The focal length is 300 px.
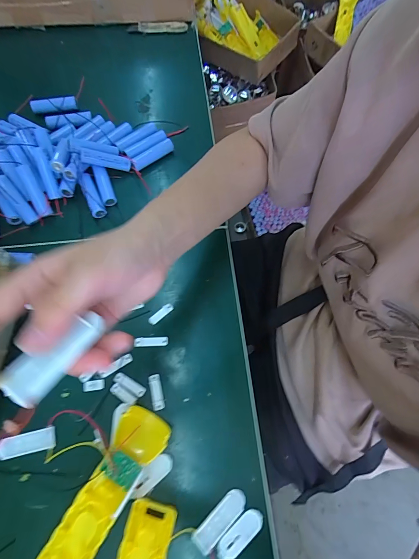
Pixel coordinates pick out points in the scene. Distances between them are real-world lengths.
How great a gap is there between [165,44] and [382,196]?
1.679 ft

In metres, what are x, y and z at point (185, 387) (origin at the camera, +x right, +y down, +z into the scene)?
(-0.028, 0.124, 0.347)

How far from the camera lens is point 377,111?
201 mm

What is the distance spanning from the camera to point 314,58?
864 millimetres

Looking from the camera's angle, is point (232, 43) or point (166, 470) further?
point (232, 43)

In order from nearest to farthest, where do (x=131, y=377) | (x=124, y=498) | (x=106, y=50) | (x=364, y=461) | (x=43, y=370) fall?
(x=43, y=370) < (x=124, y=498) < (x=131, y=377) < (x=364, y=461) < (x=106, y=50)

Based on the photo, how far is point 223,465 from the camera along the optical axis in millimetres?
320

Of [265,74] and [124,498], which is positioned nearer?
[124,498]

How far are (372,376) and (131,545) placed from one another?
276mm

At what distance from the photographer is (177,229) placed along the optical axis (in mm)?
241

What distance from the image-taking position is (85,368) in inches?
6.67

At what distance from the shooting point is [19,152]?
384mm

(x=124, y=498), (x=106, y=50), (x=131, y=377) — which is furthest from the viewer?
(x=106, y=50)

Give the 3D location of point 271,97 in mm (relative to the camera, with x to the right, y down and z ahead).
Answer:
(172, -504, 834)

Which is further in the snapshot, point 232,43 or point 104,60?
point 232,43

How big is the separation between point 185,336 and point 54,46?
1.879 ft

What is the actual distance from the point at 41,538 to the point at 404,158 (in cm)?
45.5

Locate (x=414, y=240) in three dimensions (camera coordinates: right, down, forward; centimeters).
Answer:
(14.3, -2.7, 21.1)

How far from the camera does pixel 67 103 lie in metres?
0.451

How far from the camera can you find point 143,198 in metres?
0.428

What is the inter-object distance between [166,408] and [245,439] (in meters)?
0.095

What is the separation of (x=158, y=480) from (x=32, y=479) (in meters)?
0.128

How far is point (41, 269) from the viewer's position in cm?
18.0
